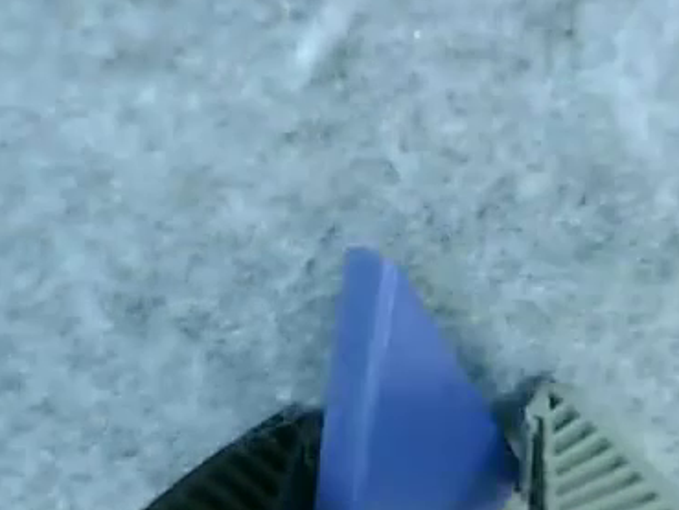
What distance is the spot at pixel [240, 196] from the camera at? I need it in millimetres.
98 millimetres
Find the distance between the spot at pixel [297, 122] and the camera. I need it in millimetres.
94 millimetres
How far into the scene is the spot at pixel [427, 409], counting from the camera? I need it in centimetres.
10.8 centimetres
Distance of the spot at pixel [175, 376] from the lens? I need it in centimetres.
11.1 centimetres
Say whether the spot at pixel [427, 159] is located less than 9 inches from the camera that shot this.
yes
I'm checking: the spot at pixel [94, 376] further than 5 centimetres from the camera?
yes
